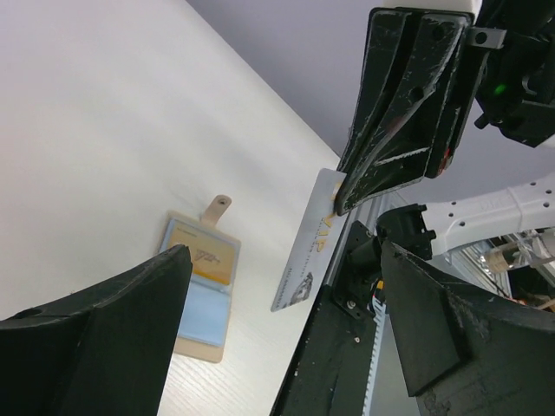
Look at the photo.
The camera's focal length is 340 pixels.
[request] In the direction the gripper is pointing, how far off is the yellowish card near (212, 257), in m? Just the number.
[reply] 0.142
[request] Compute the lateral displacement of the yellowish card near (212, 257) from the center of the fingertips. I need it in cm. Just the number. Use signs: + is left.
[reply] +8.8
